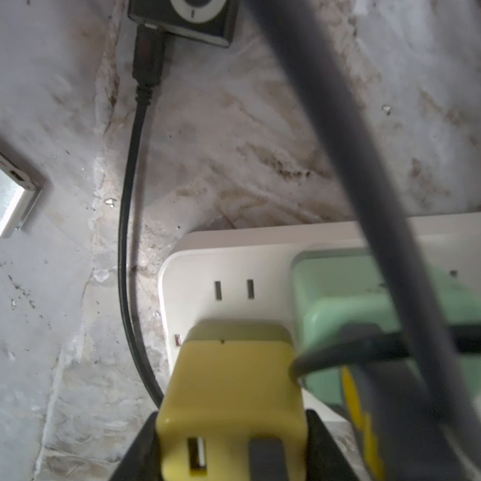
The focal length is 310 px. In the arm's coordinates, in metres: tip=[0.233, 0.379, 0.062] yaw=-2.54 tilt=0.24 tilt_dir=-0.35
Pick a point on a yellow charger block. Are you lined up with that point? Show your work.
Yellow charger block: at (232, 398)
Spot straight below the gripper: (235, 427)
Gap right in the picture ~ 0.000 m
Gap up in the picture ~ 0.018 m
Picture right, in the arm's axes = (cos(yaw), sin(yaw)) = (cos(-2.54), sin(-2.54)) = (-0.824, -0.566)
Picture up, in the arm's axes = (-sin(yaw), cos(yaw)) = (0.566, -0.824)
Move = gap right * picture right + gap up * picture up = 0.000 * (-0.824, -0.566) + 0.018 * (0.566, -0.824) = (0.010, -0.015) m
New position = tip + move = (0.233, 0.379) + (0.010, -0.015) = (0.243, 0.364) m
Distance to move = sqrt(0.010**2 + (-0.015)**2) = 0.018 m
Lined up (within 0.02 m)? 0.018 < 0.02, so yes
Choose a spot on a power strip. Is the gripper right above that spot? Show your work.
Power strip: at (226, 271)
Spot straight below the gripper: (235, 427)
Gap right in the picture ~ -0.007 m
Gap up in the picture ~ 0.039 m
Picture right, in the arm's axes = (cos(yaw), sin(yaw)) = (cos(-2.54), sin(-2.54)) = (-0.824, -0.566)
Picture up, in the arm's axes = (-sin(yaw), cos(yaw)) = (0.566, -0.824)
Move = gap right * picture right + gap up * picture up = -0.007 * (-0.824, -0.566) + 0.039 * (0.566, -0.824) = (0.028, -0.028) m
New position = tip + move = (0.233, 0.379) + (0.028, -0.028) = (0.261, 0.351) m
Distance to move = sqrt(0.028**2 + (-0.028)**2) = 0.040 m
Lined up (within 0.02 m)? 0.040 >= 0.02, so no
